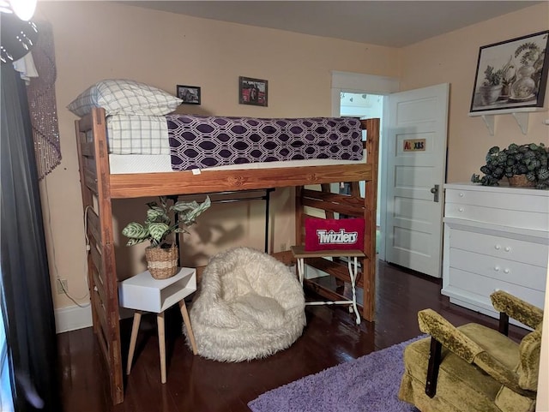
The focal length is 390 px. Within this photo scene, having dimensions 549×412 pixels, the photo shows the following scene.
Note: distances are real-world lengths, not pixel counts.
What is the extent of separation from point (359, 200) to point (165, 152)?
1580 millimetres

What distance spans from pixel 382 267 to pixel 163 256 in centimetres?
285

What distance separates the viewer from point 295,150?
2602 millimetres

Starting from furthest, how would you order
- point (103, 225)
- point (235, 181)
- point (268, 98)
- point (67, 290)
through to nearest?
point (268, 98)
point (67, 290)
point (235, 181)
point (103, 225)

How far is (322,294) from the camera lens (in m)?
3.47

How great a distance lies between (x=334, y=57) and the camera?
3.87m

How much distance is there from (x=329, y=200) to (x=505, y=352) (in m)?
1.91

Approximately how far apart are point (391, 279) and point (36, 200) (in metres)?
3.22

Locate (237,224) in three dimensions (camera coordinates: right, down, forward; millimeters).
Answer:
(-341, 173, 3533)

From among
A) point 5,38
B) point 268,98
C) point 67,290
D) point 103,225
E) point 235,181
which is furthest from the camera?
point 268,98

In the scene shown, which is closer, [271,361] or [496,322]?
[271,361]

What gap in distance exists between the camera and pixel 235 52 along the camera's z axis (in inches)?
133

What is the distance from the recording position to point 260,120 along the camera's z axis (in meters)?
2.43

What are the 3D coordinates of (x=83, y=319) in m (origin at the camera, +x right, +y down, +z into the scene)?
(-1.48, 0.88, 2.99)

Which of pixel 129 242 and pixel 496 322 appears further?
pixel 496 322

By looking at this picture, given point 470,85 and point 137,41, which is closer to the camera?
point 137,41

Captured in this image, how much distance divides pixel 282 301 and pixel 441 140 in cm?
231

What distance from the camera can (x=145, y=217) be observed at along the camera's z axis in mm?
3131

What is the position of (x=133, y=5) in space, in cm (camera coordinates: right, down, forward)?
(-106, -151, 291)

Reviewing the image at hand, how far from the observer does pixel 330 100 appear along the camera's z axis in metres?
3.90

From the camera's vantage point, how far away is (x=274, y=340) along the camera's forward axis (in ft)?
8.29

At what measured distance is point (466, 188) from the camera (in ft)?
10.3

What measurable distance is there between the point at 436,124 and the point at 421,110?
0.25 meters
